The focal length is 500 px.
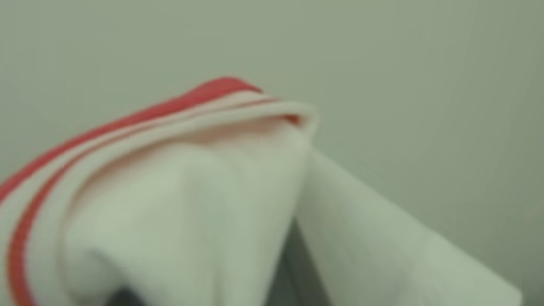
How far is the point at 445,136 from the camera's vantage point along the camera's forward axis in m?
0.544

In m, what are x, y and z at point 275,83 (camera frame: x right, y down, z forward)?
(0.004, -0.067, 0.477)

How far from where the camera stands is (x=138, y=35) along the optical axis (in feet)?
1.401

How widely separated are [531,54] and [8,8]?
48.3cm

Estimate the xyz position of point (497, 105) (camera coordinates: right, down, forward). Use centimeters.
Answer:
(22.3, -4.9, 53.7)

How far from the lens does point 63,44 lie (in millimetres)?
416

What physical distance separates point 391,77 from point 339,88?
50 mm

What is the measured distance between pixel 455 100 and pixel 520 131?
84 mm

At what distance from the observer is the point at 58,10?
0.401 metres

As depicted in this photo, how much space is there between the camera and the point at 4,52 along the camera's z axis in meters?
0.409

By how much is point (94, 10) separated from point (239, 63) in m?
0.137

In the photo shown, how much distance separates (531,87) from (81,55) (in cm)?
43.5

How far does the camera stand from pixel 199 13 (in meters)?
0.429

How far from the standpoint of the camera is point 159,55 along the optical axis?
440 mm

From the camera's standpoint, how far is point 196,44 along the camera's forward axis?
1.451 feet

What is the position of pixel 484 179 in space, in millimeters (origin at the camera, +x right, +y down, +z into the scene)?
(224, 25, 579)

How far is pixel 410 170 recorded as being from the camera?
556 mm
